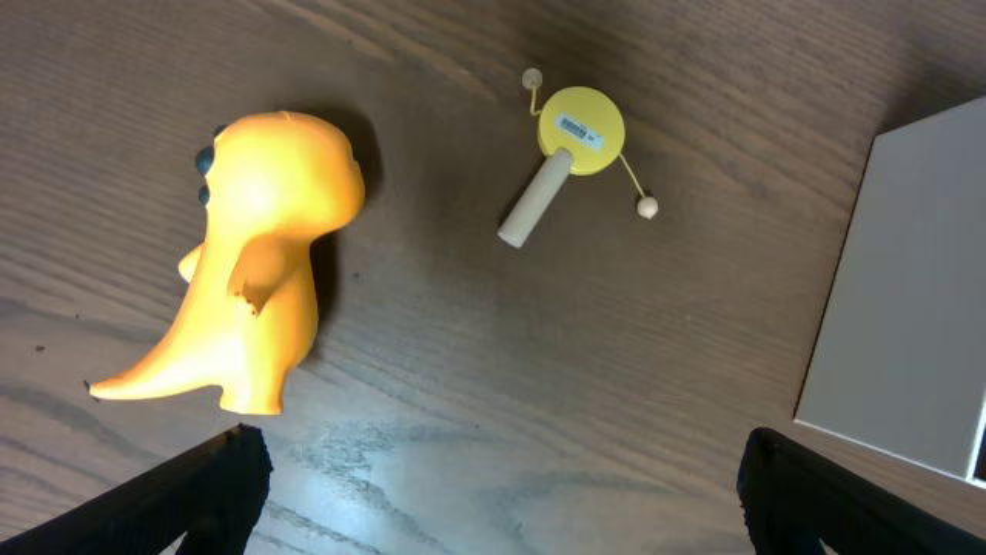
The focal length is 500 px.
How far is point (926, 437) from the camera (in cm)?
21.7
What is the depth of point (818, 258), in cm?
30.4
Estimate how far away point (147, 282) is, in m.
0.263
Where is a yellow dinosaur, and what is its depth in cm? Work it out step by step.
Position in the image: (282, 191)
Endpoints: (189, 389), (317, 119)
Apparent span = √((317 − 189)² + (389 − 119)²) = 299 px
Real span ≈ 13.1 cm
Depth = focal length × real span / apparent span = 500 × 13.1 / 299 = 21.9 cm
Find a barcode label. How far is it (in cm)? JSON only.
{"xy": [566, 122], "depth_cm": 28.0}
